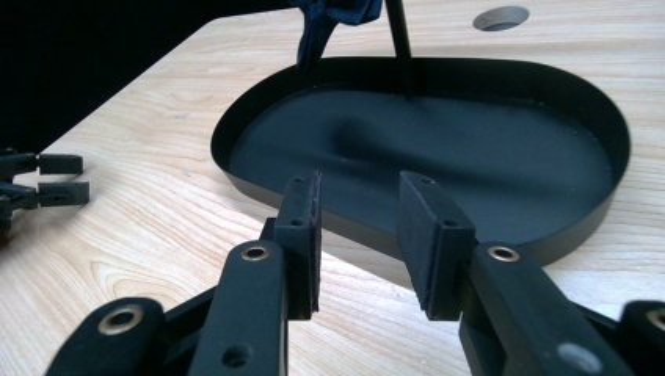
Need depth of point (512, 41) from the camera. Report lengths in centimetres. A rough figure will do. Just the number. 30
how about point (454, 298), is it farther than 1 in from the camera Yep.
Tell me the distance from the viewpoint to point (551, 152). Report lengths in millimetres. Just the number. 207
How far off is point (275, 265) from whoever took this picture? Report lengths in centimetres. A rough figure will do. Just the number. 7
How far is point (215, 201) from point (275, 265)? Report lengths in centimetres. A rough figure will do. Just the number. 24
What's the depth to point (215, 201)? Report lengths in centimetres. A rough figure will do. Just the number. 29
